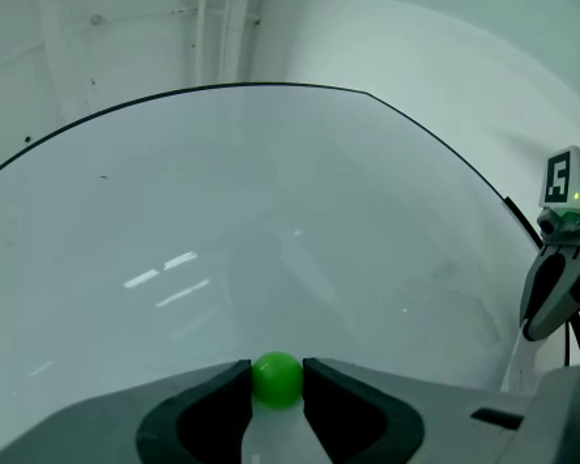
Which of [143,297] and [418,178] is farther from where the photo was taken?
[418,178]

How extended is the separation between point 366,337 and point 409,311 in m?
0.048

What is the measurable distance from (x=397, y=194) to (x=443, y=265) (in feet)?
0.335

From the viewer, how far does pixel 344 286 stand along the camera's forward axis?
137 mm

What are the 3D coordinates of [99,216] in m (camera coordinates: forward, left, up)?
(0.132, 0.167, 0.021)

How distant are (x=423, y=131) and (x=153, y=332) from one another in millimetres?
743

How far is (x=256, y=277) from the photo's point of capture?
128 millimetres

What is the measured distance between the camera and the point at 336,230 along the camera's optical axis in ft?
0.560

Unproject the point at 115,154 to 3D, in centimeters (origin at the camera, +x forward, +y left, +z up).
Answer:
(19.0, 21.1, 10.5)

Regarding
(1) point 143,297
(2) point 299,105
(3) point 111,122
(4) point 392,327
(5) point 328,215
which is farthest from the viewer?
(2) point 299,105

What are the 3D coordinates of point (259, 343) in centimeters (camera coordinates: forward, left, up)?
(10.2, 1.7, -6.4)

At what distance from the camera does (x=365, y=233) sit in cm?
17.7

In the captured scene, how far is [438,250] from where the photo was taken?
0.188 metres

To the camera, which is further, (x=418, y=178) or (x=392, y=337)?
(x=418, y=178)

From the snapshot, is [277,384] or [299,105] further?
[299,105]

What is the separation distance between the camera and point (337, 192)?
0.678 ft

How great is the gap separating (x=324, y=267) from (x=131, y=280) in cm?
13.9

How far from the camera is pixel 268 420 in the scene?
74 millimetres

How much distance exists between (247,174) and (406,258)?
173 millimetres

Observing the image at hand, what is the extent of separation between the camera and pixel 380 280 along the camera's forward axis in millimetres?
147

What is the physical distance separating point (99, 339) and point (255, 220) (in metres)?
0.140

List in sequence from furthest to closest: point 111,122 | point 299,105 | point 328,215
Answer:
point 299,105, point 111,122, point 328,215

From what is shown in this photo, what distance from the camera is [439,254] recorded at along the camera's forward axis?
18.5 centimetres
